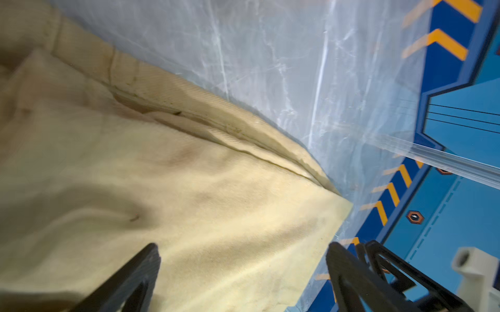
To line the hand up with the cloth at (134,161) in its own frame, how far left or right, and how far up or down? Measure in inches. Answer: 2.7 inches left and 1.4 inches up
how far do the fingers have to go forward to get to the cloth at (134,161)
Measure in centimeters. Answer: 3.2 centimeters
